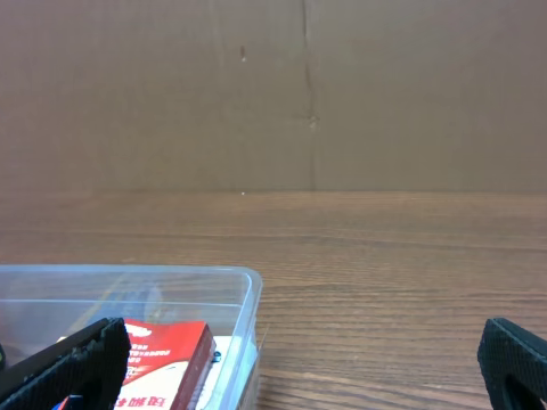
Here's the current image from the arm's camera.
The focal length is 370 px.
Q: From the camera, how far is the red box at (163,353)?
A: 24.8cm
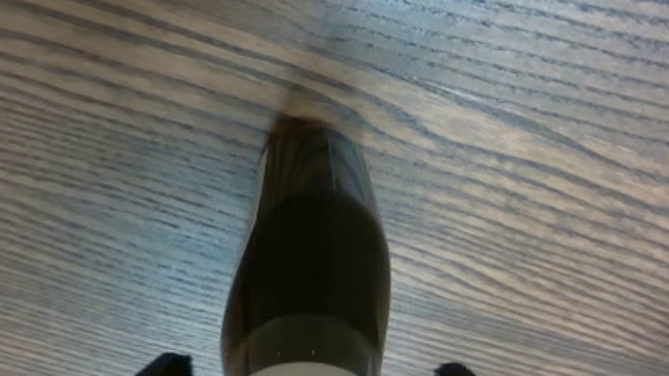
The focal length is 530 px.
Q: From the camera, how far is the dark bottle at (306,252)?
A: 10.1cm
